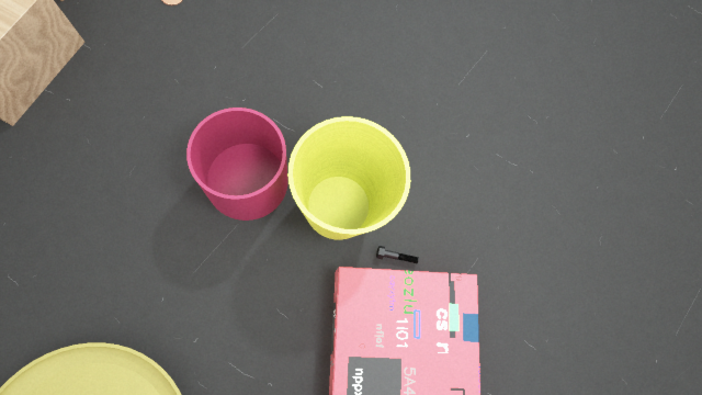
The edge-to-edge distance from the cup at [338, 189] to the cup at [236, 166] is 0.8 centimeters.
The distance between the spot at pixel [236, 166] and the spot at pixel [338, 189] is 8.6 centimeters.
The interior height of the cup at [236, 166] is 6.3 centimeters.
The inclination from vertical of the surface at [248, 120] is 0°.
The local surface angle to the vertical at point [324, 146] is 8°.
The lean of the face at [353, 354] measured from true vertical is 90°.
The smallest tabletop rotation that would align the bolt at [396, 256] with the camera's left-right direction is 11°.
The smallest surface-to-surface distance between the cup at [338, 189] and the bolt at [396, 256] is 1.8 centimeters.
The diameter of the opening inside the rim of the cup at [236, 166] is 6.2 centimeters.
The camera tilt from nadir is 16°.
